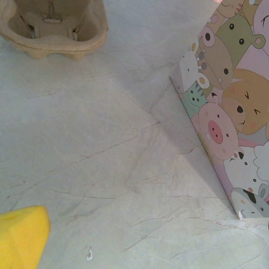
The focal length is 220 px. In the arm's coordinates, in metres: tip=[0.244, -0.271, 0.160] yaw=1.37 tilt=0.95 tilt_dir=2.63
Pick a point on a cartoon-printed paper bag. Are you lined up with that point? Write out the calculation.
Cartoon-printed paper bag: at (262, 112)
Where the gripper would land if it went straight down: (101, 227)
Error right in the picture ≈ 0.110 m
Error up in the picture ≈ 0.092 m
Picture right, in the arm's axes = (cos(yaw), sin(yaw)) = (cos(1.37), sin(1.37)) = (0.199, 0.980)
Picture up, in the arm's axes = (-sin(yaw), cos(yaw)) = (-0.980, 0.199)
Move = error right × picture right + error up × picture up = 0.110 × (0.199, 0.980) + 0.092 × (-0.980, 0.199) = (-0.068, 0.126) m
Goal = tip + move = (0.244, -0.271) + (-0.068, 0.126) = (0.176, -0.145) m
Length of the move = √((-0.068)² + 0.126²) = 0.143 m
Lined up (within 0.02 m)? 0.143 ≥ 0.02, so no
